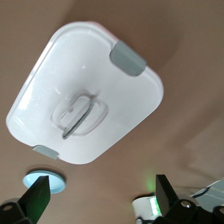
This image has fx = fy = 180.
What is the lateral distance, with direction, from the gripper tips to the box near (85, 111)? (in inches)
left: 1.7in

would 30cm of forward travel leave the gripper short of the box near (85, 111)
no

